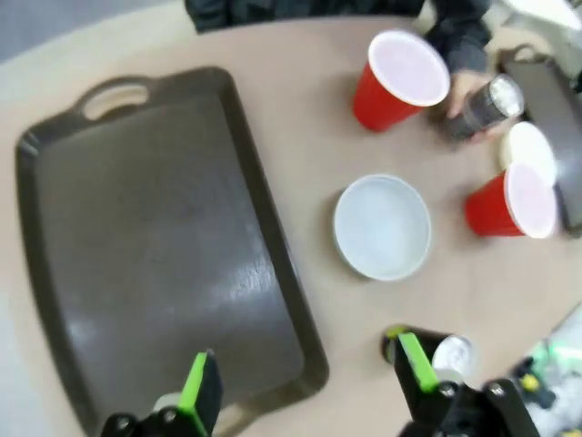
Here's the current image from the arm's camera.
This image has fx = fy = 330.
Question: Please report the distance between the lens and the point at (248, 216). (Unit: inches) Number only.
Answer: 14.3

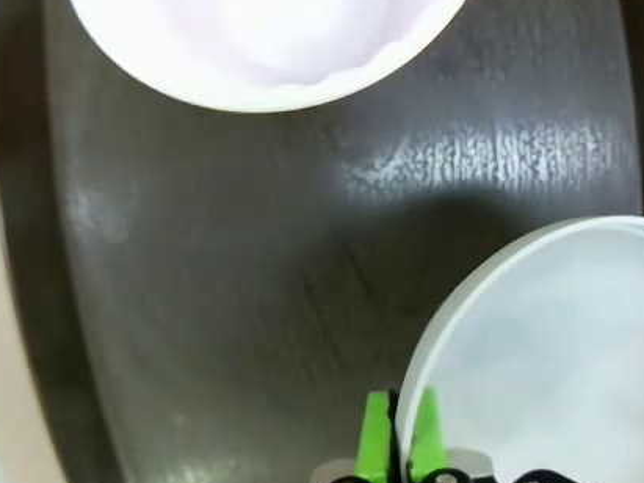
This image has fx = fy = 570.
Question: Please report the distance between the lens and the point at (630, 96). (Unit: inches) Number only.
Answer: 8.7

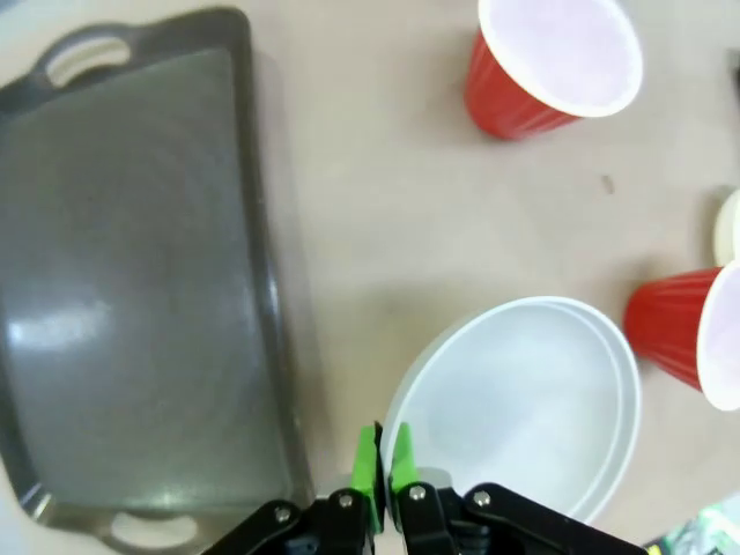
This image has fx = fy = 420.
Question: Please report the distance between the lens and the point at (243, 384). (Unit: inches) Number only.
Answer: 10.9

